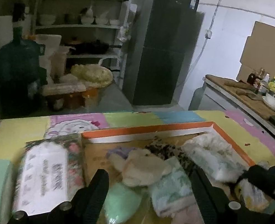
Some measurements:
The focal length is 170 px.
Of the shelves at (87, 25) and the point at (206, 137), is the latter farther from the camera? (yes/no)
No
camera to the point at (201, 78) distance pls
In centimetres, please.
Approximately 200.2 centimetres
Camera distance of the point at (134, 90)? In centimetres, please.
Approximately 203.3 centimetres
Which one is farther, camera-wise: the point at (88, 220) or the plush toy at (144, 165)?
The plush toy at (144, 165)
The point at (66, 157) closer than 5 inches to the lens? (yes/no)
No
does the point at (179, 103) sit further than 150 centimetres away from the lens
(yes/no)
Yes
